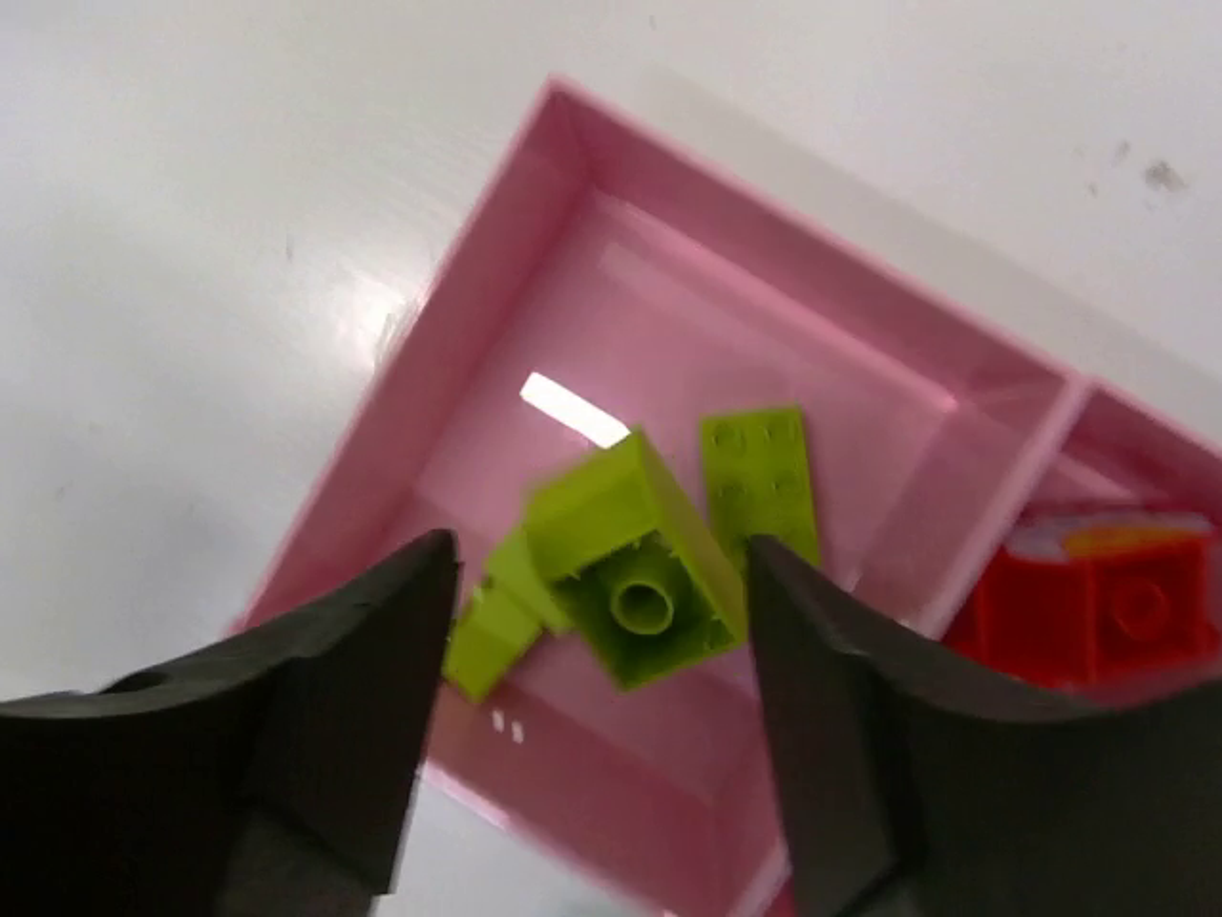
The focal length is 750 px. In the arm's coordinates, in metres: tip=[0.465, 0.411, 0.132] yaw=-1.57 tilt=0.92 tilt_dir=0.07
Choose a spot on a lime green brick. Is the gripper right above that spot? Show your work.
Lime green brick: pixel (640, 574)
Where the gripper would land: (606, 543)
Gap right in the picture ≈ 0.007 m
Gap up in the picture ≈ -0.007 m
Picture right, in the arm's axes = (cos(yaw), sin(yaw)) = (cos(-1.57), sin(-1.57)) = (0.001, -1.000)
Picture up, in the arm's axes = (-sin(yaw), cos(yaw)) = (1.000, 0.001)
Move = gap right × picture right + gap up × picture up = 0.007 × (0.001, -1.000) + (-0.007) × (1.000, 0.001) = (-0.007, -0.007) m
Goal = tip + move = (0.465, 0.411) + (-0.007, -0.007) = (0.458, 0.404) m
Length of the move = √((-0.007)² + (-0.007)²) = 0.010 m
Lined up (within 0.02 m)? 0.010 < 0.02, so yes
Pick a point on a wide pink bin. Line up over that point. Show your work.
Wide pink bin: pixel (476, 325)
Where the gripper would land: (606, 543)
Gap right in the picture ≈ -0.047 m
Gap up in the picture ≈ 0.061 m
Picture right, in the arm's axes = (cos(yaw), sin(yaw)) = (cos(-1.57), sin(-1.57)) = (0.001, -1.000)
Picture up, in the arm's axes = (-sin(yaw), cos(yaw)) = (1.000, 0.001)
Move = gap right × picture right + gap up × picture up = -0.047 × (0.001, -1.000) + 0.061 × (1.000, 0.001) = (0.061, 0.047) m
Goal = tip + move = (0.465, 0.411) + (0.061, 0.047) = (0.526, 0.458) m
Length of the move = √(0.061² + 0.047²) = 0.077 m
Lined up already (within 0.02 m)? 0.077 ≥ 0.02, so no
